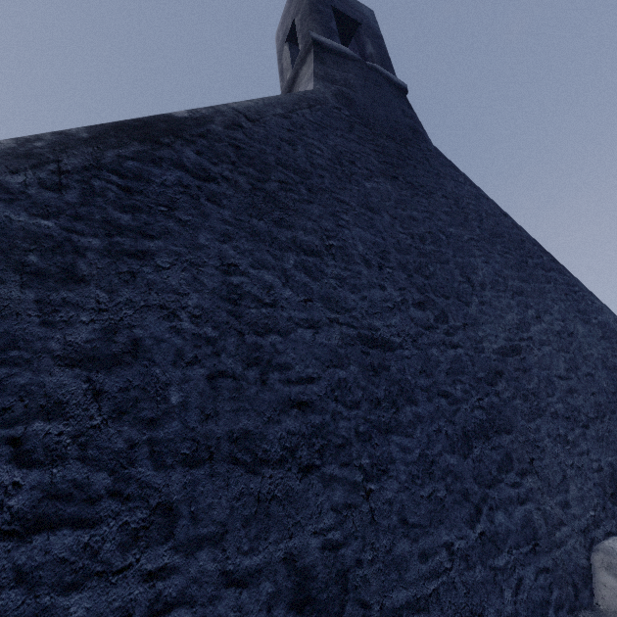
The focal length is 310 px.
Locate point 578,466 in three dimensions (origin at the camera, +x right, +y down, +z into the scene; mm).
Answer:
(2645, 1551, 3070)

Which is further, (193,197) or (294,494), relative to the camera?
(193,197)

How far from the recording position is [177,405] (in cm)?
165

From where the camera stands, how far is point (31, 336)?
146 centimetres

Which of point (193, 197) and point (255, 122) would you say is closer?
point (193, 197)

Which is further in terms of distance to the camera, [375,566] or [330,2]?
[330,2]

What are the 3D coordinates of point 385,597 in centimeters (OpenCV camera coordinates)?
(44, 166, 179)

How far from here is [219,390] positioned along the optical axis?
1.79 metres

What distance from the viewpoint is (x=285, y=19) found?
5889mm

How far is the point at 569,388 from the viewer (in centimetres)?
353

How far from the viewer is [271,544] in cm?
161

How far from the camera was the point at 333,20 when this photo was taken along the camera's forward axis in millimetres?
5149

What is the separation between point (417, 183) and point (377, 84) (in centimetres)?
185

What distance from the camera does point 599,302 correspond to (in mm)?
4702

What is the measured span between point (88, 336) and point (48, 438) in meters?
0.48

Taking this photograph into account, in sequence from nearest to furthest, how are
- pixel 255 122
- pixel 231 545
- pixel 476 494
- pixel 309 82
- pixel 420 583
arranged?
pixel 231 545 → pixel 420 583 → pixel 476 494 → pixel 255 122 → pixel 309 82

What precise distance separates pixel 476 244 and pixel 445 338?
1.67m

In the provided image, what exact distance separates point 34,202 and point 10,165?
25cm

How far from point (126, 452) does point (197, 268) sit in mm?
1100

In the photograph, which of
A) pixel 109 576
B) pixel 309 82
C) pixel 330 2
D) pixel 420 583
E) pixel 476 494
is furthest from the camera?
pixel 330 2

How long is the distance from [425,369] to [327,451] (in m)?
1.25

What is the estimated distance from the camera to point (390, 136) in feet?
13.7

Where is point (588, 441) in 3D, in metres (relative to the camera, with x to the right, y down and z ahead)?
(2.93, 1.39, 3.29)
